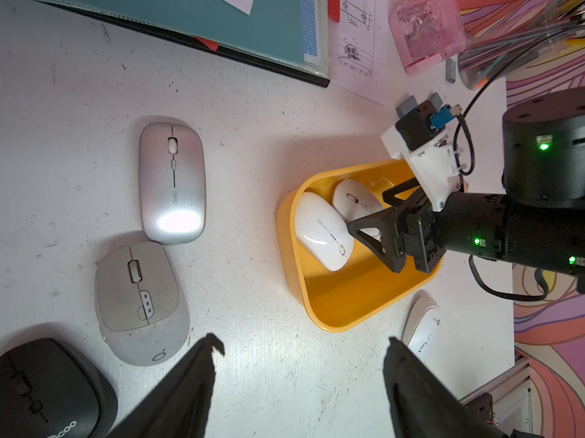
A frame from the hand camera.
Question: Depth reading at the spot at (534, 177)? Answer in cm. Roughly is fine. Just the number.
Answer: 17

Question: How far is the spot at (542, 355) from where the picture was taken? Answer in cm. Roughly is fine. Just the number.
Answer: 60

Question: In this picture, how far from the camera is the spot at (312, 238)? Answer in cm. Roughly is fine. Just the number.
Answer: 29

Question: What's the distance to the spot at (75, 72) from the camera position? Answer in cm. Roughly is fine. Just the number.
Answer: 22

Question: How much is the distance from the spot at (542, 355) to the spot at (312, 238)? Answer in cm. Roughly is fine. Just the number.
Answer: 74

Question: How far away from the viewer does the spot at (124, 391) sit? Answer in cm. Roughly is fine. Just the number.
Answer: 23

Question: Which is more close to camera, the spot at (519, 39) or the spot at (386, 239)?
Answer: spot at (386, 239)

